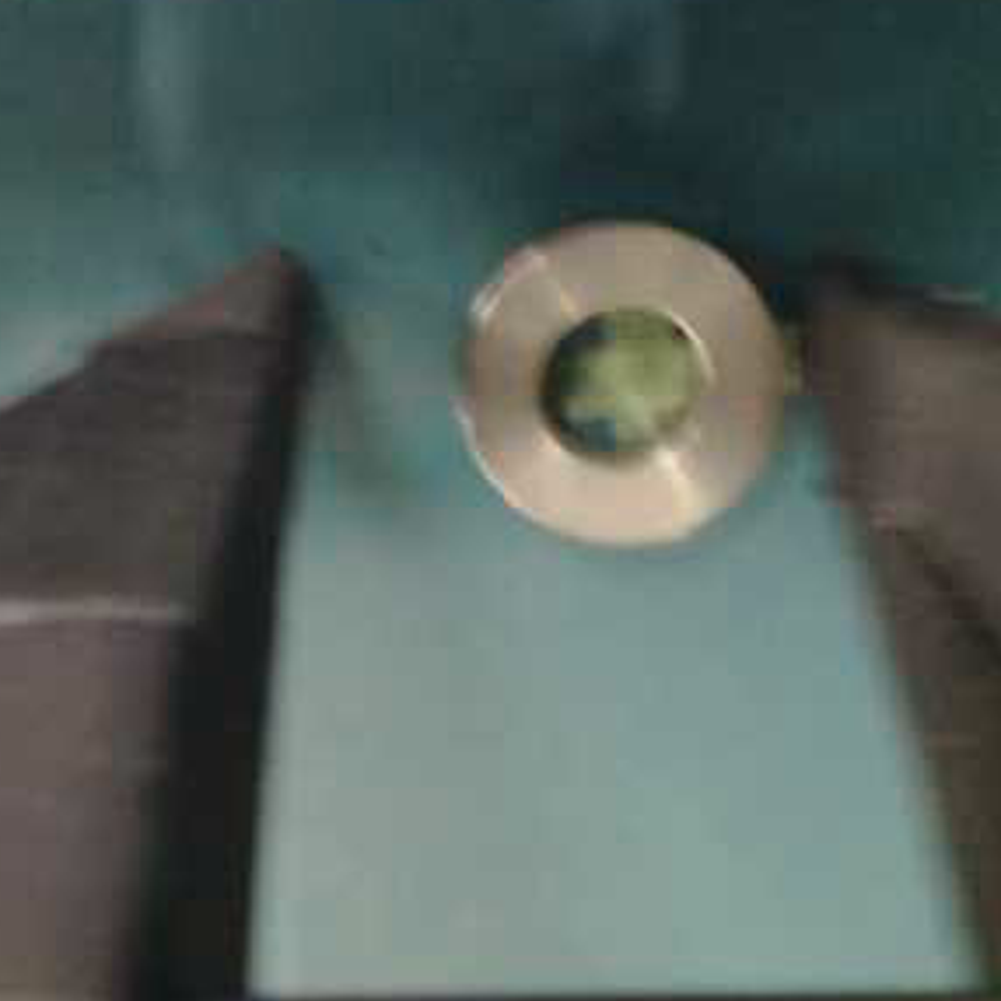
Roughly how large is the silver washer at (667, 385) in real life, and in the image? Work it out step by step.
Real size ≈ 2.4 cm
Edge pixels: (467, 385), (789, 385)
Apparent size = 789 - 467 = 322 px
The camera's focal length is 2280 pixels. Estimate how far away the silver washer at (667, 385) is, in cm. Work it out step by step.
Depth = focal length × real size / apparent size = 2280 × 2.4 / 322 = 17.0 cm
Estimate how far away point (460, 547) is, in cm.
17.3
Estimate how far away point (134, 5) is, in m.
0.16
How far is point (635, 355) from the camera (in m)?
0.17
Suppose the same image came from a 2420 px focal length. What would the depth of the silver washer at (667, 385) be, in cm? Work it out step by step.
Depth = focal length × real size / apparent size = 2420 × 2.4 / 322 = 18.0 cm
